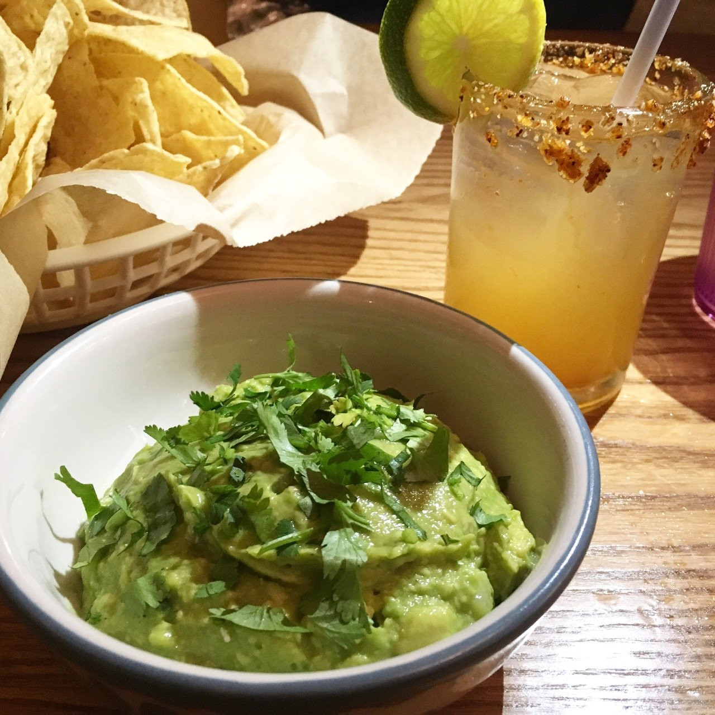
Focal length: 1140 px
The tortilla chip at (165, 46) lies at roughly 44.9 centimeters from the camera.
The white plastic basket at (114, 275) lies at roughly 39.5 centimeters from the camera.
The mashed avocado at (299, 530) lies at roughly 26.5 centimeters from the camera.
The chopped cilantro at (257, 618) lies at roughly 25.3 centimeters from the camera.
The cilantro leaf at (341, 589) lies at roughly 25.5 centimeters from the camera.
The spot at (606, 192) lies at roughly 34.1 centimeters from the camera.
